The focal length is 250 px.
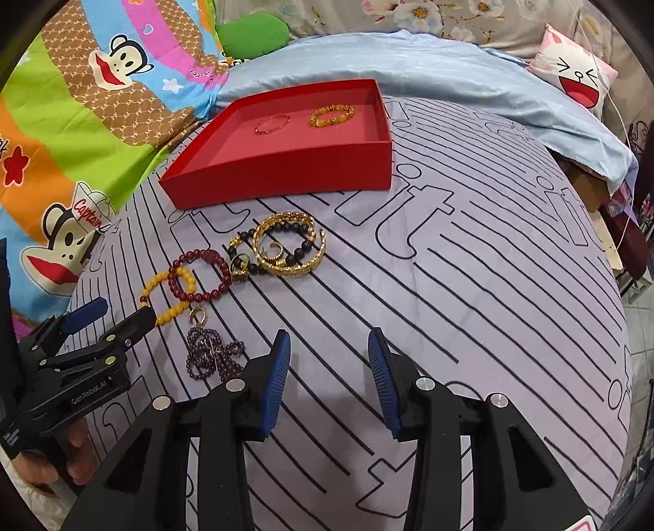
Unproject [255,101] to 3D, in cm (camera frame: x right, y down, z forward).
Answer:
(-12.3, -29.3, 34.3)

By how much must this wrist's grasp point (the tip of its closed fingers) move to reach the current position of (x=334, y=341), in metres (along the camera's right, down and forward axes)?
(0.003, 0.005, 0.026)

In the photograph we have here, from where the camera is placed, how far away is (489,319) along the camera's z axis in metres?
0.14

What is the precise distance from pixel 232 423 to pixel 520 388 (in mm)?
161

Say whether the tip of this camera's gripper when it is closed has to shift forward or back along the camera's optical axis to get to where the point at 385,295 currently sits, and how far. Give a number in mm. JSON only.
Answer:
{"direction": "forward", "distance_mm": 37}

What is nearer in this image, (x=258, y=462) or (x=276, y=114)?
(x=258, y=462)

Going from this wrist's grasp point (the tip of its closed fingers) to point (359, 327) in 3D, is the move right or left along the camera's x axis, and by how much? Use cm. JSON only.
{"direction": "right", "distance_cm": 1.9}

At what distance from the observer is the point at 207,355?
0.15m

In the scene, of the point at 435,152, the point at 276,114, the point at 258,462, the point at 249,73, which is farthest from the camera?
the point at 249,73

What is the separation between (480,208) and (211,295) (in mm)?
240

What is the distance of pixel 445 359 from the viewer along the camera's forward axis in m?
0.14

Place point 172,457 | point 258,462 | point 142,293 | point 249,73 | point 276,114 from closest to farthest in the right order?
point 172,457
point 258,462
point 142,293
point 276,114
point 249,73

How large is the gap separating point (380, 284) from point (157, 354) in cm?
18.6

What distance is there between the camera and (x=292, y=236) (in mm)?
207

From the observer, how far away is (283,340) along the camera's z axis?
0.11m

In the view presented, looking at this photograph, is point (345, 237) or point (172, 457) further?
point (345, 237)

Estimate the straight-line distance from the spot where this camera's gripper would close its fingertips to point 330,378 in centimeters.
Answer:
2.9

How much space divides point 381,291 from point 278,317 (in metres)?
0.07

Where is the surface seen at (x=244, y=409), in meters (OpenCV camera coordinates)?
(-0.027, 0.043, 0.069)

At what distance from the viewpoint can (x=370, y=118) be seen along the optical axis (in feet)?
1.00

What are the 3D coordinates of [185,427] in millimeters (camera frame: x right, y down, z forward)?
(-47, 49, 62)

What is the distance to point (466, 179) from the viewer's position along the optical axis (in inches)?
8.46

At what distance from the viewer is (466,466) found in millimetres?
98

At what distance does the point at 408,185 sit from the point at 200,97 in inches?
22.45

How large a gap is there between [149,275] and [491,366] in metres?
0.30

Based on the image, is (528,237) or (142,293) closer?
(528,237)

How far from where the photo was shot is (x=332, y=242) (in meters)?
0.20
